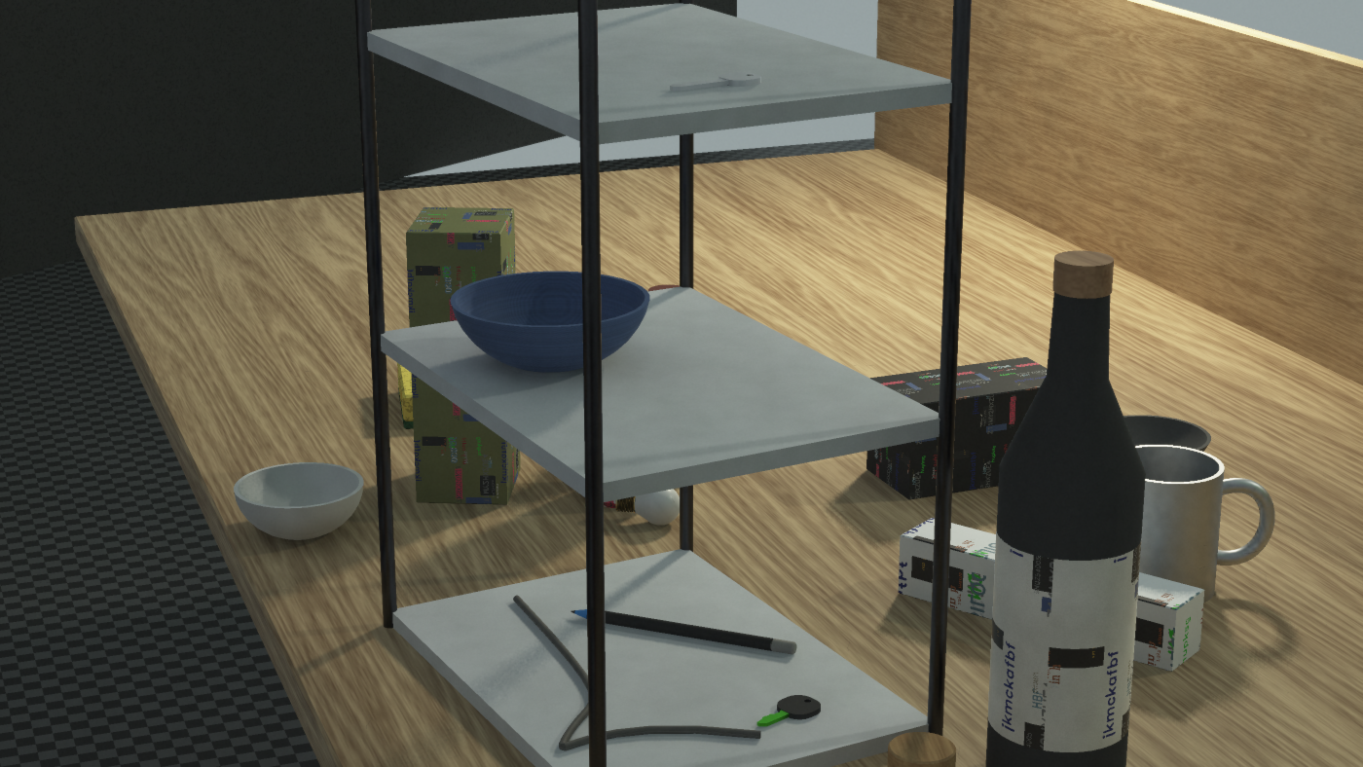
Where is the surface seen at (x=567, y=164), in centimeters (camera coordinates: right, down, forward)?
(-31.0, -59.1, 625.0)

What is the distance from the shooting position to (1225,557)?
1.522 meters

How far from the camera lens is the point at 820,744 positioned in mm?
1298

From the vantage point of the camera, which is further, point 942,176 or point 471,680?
point 942,176

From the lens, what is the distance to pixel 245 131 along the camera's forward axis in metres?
5.660

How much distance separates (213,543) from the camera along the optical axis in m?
3.707

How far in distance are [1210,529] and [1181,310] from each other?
67.7 cm

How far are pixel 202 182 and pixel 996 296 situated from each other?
3720mm

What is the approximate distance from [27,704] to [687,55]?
2.177m

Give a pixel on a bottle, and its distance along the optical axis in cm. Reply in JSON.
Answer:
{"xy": [1067, 549], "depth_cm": 118.9}

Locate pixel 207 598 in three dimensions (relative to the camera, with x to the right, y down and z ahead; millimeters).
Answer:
(-718, 325, 3502)

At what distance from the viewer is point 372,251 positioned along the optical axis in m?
1.393

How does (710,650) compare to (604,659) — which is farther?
(710,650)

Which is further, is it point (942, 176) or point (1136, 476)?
point (942, 176)

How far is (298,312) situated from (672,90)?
1019mm

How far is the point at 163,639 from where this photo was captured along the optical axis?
3.362 meters

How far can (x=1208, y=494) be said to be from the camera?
1.482 metres

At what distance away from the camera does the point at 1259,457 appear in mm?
1767
